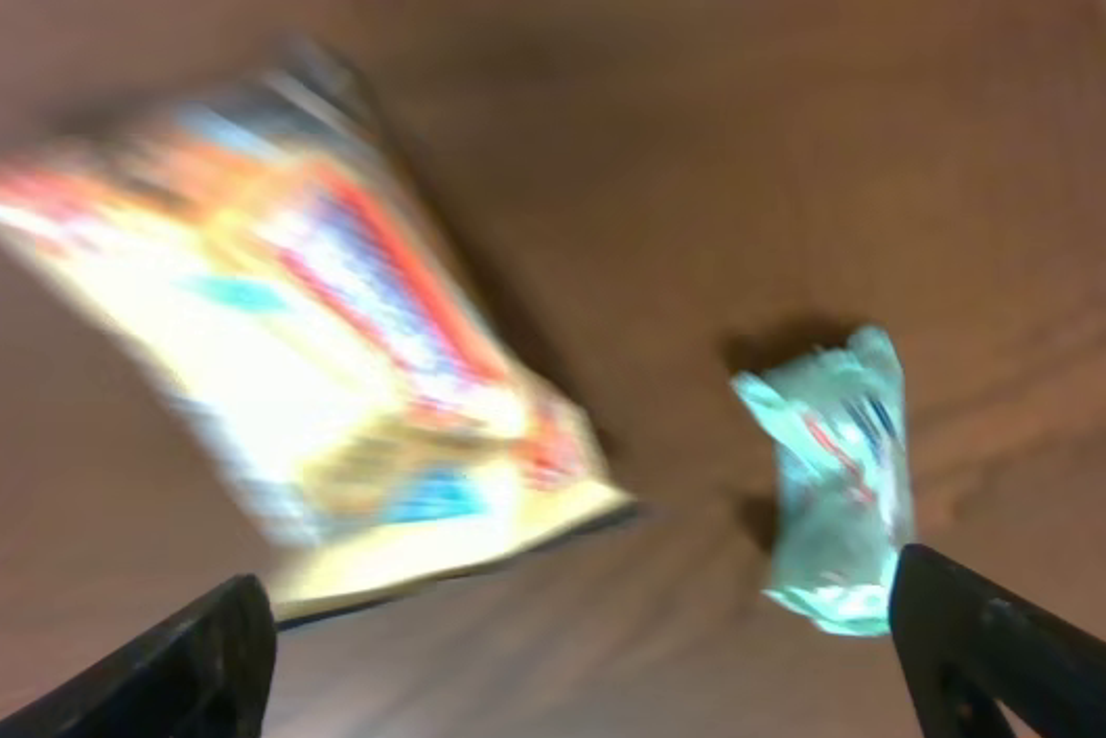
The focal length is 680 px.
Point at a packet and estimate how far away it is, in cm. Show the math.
Pixel: (828, 400)
Endpoints: (813, 354), (858, 634)
Span in pixels = √((858 - 813)² + (634 - 354)²) = 284 px
Actual span ≈ 11.4 cm
Depth = focal length × actual span / span in pixels = 680 × 11.4 / 284 = 27.3 cm
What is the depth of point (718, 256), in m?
0.279
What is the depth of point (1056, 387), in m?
0.304
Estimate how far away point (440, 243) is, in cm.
25.8
